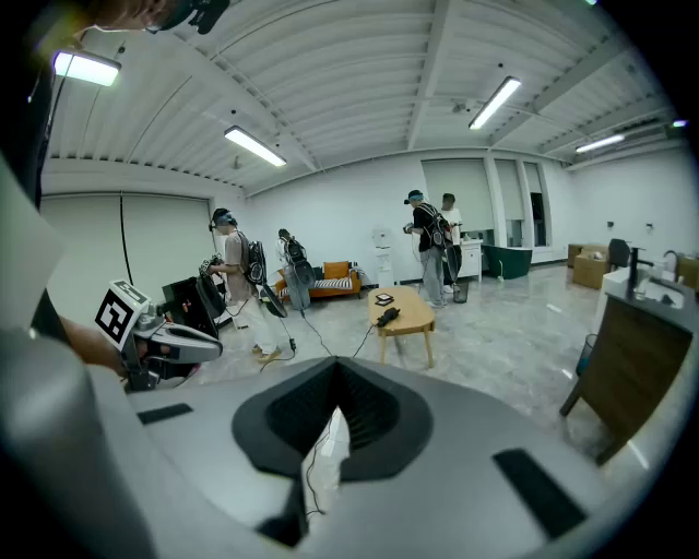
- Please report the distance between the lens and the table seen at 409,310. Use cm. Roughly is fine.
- About 122 cm.
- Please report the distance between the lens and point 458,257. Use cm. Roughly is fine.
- About 225 cm.
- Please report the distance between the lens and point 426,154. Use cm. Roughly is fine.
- About 261 cm.
